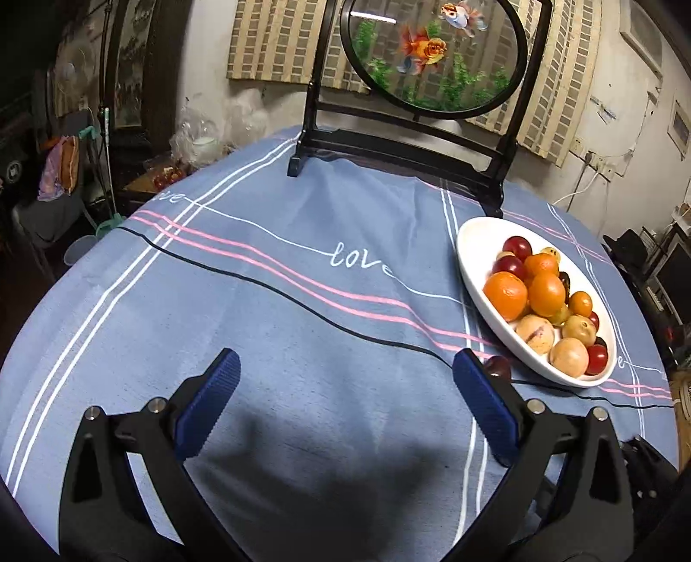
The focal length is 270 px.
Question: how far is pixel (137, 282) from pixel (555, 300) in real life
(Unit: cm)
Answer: The vector from pixel (555, 300) to pixel (137, 282) has a length of 36.4 cm.

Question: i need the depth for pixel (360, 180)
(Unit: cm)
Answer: Measured from the camera, pixel (360, 180) is 38.0 cm away.

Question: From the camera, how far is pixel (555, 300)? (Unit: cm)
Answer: The z-distance from the camera to pixel (555, 300) is 17.8 cm.

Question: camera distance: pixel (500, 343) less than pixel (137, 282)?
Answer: no

